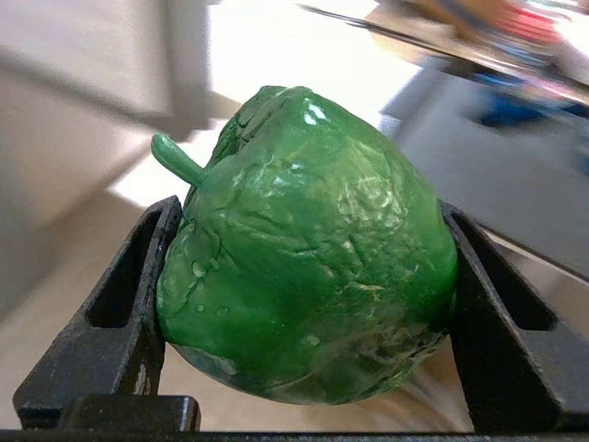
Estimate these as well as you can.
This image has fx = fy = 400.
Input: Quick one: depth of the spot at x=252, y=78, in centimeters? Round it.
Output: 51 cm
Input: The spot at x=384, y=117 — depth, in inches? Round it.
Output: 19 in
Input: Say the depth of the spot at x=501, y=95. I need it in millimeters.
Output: 516 mm
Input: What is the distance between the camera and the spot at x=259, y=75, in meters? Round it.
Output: 0.51 m
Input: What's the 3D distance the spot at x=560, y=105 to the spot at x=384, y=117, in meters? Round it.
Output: 0.25 m
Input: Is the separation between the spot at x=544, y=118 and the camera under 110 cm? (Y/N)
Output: Y
